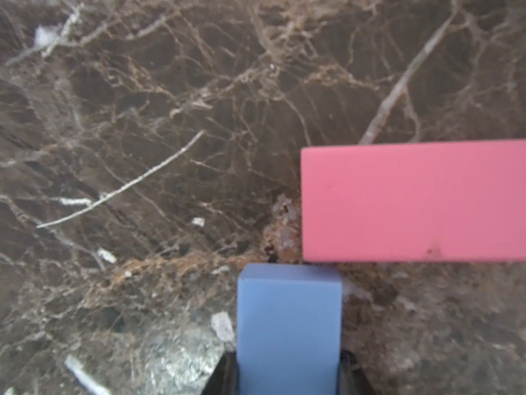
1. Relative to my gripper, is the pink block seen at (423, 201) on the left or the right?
right
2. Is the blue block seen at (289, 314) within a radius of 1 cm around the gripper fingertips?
No.
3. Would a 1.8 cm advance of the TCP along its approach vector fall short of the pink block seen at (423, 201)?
No.
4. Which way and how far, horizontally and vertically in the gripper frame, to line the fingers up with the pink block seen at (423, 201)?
Right: 3.5 cm, up: 5.2 cm.
